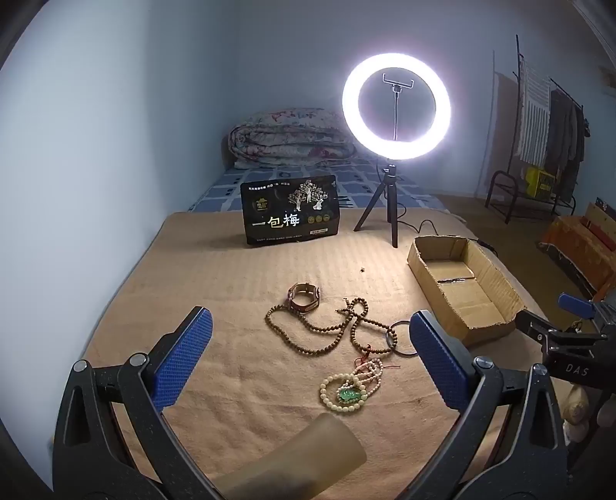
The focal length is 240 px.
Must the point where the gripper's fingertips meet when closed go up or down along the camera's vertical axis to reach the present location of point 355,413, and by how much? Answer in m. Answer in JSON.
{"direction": "down", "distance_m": 0.185}

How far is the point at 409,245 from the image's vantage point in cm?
58.5

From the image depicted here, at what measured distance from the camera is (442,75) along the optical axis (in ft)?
4.459

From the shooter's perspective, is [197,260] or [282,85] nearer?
[197,260]

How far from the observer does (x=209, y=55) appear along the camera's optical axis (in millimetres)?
791

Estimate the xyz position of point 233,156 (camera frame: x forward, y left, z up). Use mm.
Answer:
(1351, 461, 532)

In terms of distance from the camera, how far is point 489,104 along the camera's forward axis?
143.5cm

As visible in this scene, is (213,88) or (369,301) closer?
(369,301)

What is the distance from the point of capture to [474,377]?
5.5 cm

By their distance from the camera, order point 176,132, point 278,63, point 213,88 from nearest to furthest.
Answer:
point 176,132 → point 213,88 → point 278,63

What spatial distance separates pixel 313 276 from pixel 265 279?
97mm

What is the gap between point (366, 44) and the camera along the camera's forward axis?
1.247 m

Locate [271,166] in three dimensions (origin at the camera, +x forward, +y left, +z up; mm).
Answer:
(1256, 203, 420)

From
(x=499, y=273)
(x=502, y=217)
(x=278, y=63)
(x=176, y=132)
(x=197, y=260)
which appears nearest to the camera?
(x=499, y=273)

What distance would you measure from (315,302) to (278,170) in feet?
3.160

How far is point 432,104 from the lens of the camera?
428mm

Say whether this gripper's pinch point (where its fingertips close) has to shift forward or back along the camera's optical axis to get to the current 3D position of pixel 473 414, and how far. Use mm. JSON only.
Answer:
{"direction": "back", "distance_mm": 91}

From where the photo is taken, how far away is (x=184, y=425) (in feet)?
0.686

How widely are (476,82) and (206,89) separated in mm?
2152

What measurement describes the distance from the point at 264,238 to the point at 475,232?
1497mm

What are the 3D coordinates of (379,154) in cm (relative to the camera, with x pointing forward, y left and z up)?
(51.9, -16.7, 20.8)

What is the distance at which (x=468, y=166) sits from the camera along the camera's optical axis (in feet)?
5.883

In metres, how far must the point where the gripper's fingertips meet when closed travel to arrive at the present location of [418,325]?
0.062

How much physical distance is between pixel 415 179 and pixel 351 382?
198.6cm

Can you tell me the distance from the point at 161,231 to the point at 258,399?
1.860ft

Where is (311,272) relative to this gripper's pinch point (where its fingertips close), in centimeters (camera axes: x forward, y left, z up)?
(36.0, -0.6, -2.8)

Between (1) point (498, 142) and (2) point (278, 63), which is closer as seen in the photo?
(2) point (278, 63)
